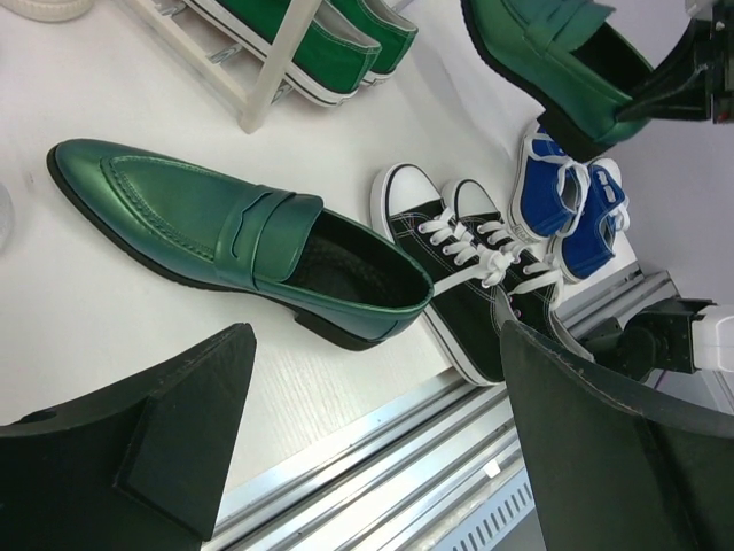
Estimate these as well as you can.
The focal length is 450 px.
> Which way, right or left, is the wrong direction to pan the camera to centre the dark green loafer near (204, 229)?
right
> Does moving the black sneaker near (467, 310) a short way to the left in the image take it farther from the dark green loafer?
no
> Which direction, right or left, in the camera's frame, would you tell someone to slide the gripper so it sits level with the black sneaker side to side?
right
